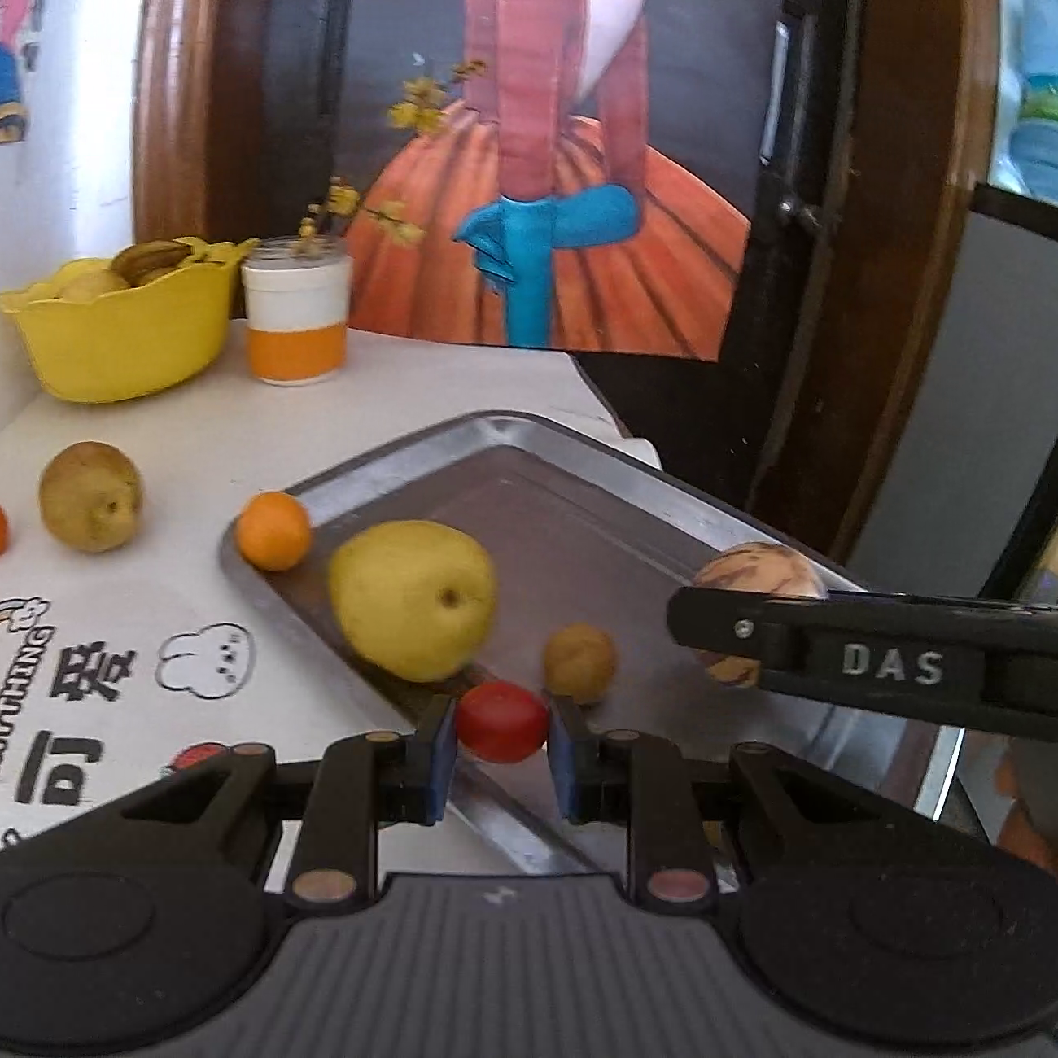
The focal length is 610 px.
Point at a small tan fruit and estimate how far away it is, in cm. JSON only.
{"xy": [580, 662], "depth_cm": 20.1}
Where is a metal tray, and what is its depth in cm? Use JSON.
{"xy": [579, 505], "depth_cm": 30.8}
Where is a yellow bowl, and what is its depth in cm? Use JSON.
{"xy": [119, 326], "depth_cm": 32.1}
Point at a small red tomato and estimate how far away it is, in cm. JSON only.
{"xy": [501, 721], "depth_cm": 13.8}
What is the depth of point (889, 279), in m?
0.63
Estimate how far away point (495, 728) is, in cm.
13.7
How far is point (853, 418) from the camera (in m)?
0.75
